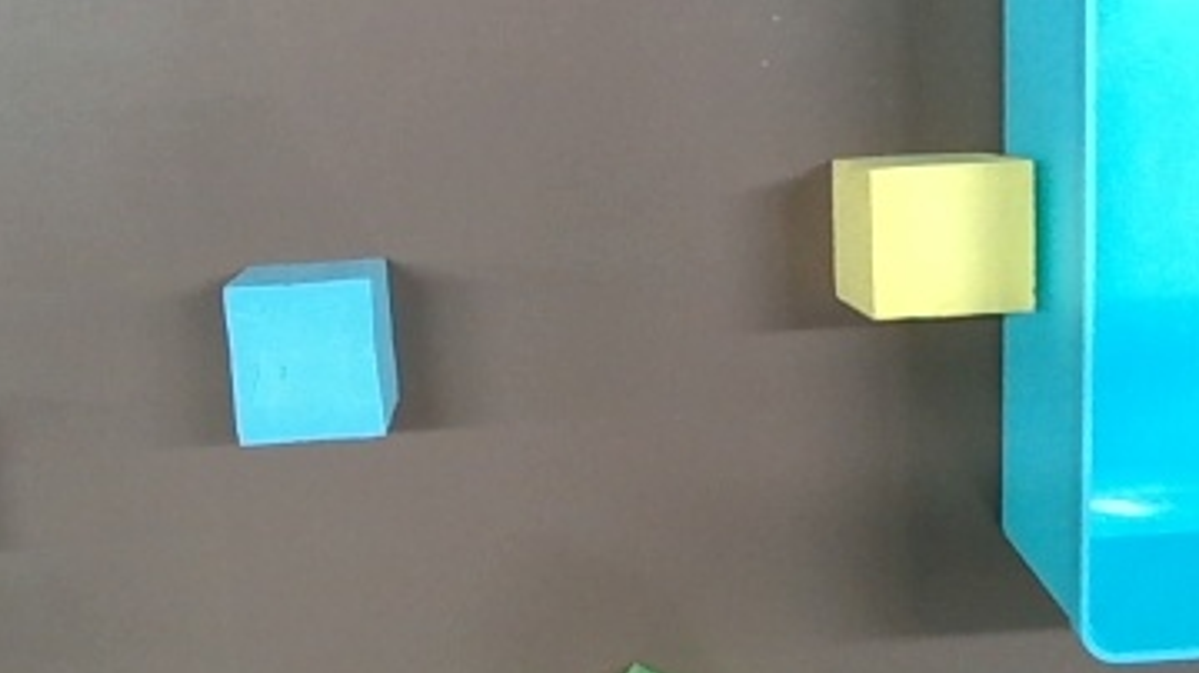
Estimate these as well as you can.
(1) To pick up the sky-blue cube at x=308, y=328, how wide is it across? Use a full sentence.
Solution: From the image, the width of the sky-blue cube at x=308, y=328 is estimated at 6.1 cm.
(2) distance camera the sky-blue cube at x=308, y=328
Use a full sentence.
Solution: The camera sees the sky-blue cube at x=308, y=328 at a depth of 49.7 cm.
